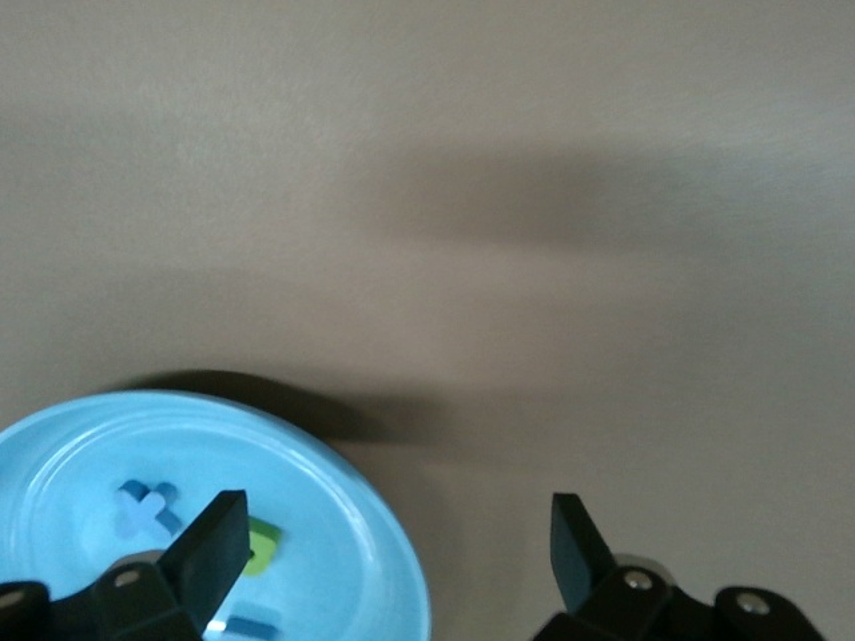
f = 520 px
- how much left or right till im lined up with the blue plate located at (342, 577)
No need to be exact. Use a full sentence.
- The side-to-side move that centers the gripper on the blue plate is 3 centimeters to the left.
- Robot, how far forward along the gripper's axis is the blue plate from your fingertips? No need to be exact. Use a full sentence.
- The axial distance from the jaws to the blue plate is 6 centimeters.
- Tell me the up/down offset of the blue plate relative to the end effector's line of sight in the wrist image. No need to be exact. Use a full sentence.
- The vertical component of the blue plate's offset from the gripper axis, in the wrist image, is 6 centimeters down.
